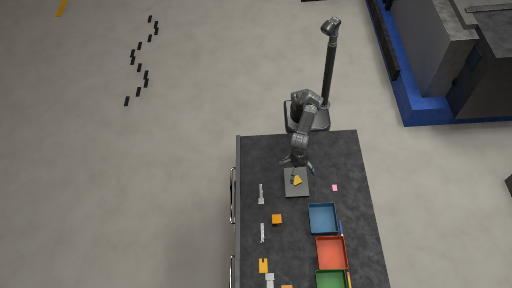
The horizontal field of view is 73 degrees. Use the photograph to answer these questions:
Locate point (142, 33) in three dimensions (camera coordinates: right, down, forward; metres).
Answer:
(-1.383, -1.346, 4.237)

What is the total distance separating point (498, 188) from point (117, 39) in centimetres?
423.7

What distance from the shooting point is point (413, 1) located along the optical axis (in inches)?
123.58

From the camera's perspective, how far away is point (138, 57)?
401.4cm

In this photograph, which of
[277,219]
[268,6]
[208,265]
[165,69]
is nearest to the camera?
[277,219]

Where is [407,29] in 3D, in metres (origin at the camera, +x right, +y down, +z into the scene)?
(1.442, -1.090, 3.310)

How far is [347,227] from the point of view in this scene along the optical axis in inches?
71.39

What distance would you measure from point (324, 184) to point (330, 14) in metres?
2.883

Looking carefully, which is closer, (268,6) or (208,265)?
(208,265)

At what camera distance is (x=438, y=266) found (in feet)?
8.422

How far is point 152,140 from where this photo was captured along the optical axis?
3.371 meters

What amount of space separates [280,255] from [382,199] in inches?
57.08

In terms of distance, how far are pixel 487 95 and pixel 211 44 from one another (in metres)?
2.785

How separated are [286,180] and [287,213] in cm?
18.4

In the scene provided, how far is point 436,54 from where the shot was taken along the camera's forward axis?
276.7 centimetres

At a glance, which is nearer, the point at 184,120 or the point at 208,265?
the point at 208,265

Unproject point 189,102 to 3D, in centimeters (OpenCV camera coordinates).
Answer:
(-68.7, -42.9, 359.3)

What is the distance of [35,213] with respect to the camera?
304.5cm

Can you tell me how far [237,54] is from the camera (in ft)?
12.856

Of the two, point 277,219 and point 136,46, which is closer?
point 277,219

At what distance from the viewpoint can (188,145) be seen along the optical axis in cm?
330.8

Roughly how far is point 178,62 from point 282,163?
2.636 meters

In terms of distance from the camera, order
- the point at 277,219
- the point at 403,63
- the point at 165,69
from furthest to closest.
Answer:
1. the point at 165,69
2. the point at 403,63
3. the point at 277,219
